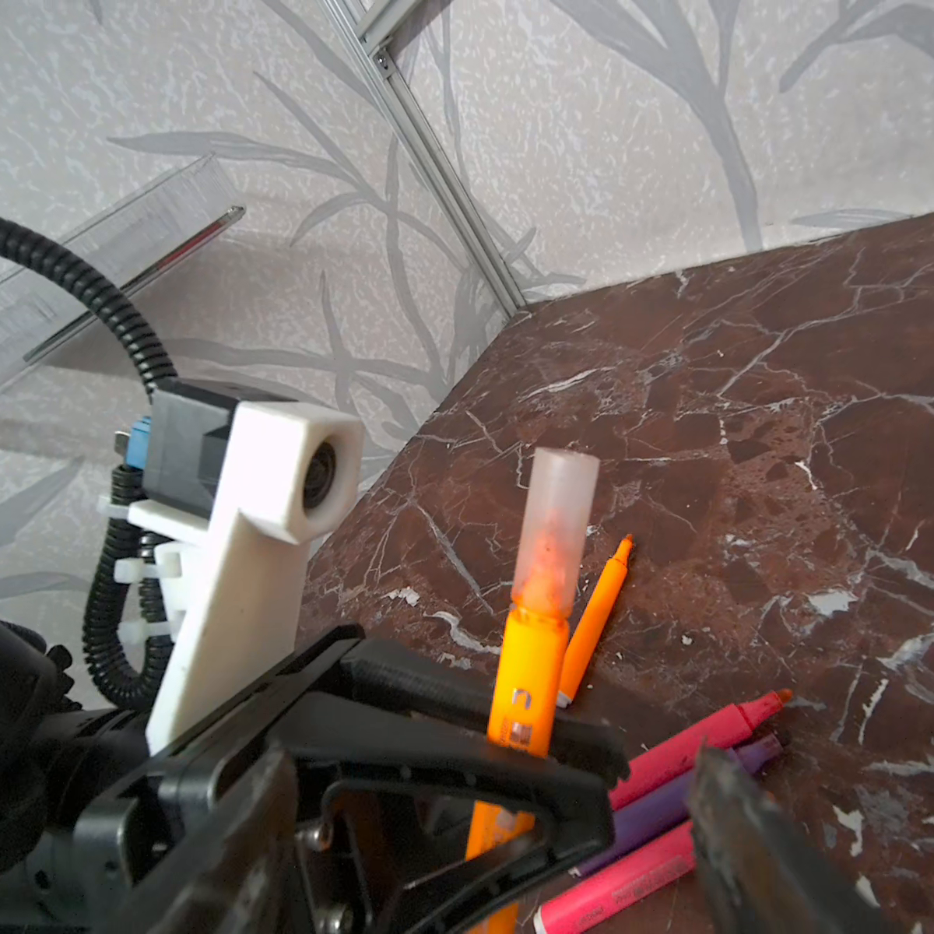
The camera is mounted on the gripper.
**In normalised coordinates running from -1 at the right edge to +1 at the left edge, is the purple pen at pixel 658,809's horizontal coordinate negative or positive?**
negative

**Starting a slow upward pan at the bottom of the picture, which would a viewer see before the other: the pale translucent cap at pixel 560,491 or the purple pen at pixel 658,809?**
the purple pen

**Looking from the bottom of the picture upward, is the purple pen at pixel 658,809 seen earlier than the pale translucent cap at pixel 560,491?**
yes

